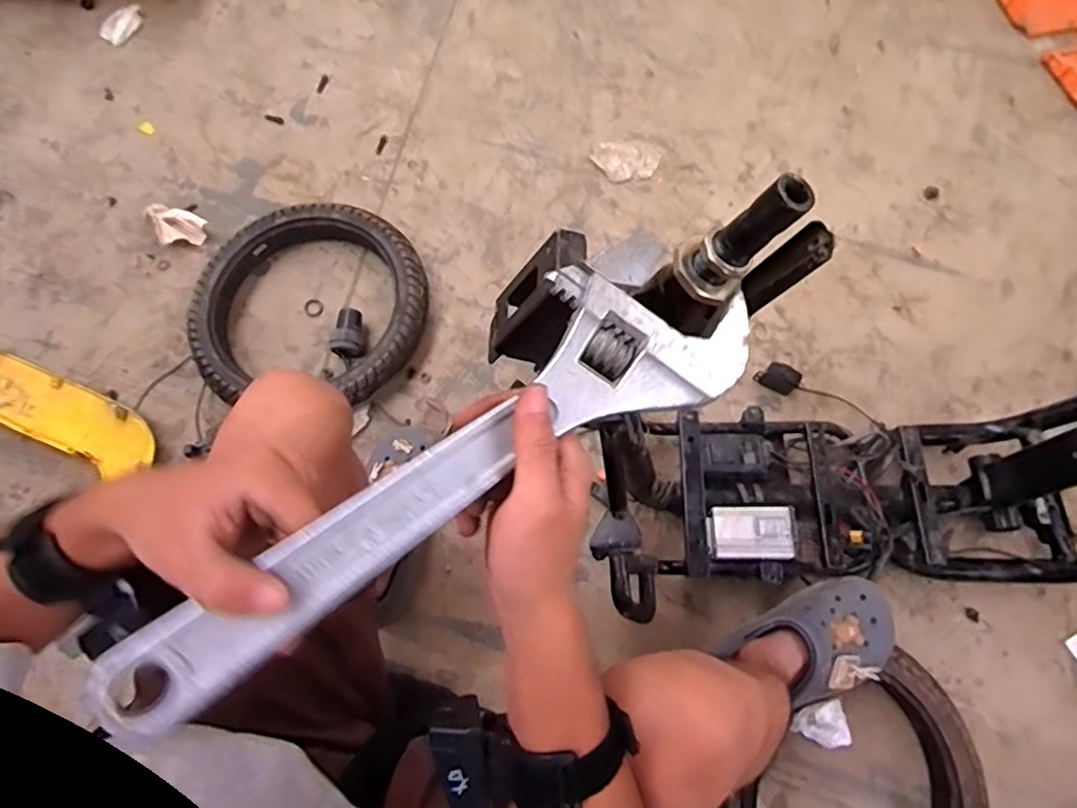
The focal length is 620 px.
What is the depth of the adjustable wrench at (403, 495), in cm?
30.3
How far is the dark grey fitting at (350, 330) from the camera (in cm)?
96.3
